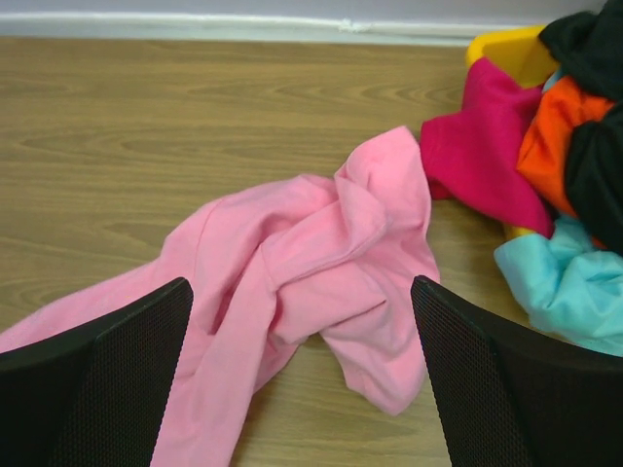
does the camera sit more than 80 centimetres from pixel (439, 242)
nope
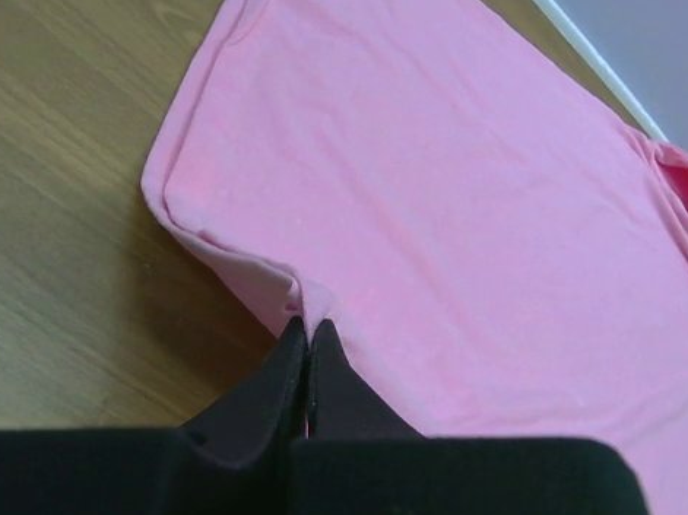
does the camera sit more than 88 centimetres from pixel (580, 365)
nope
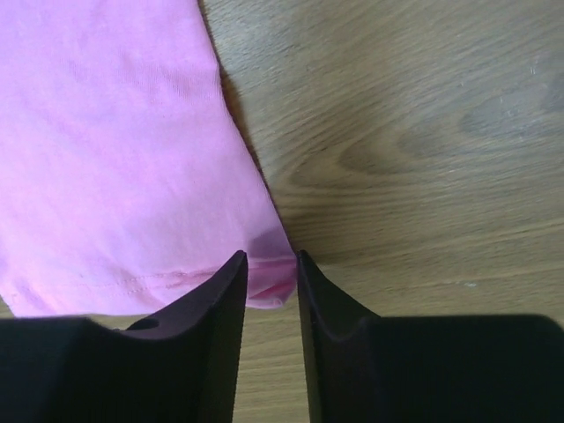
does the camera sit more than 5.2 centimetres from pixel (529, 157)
yep
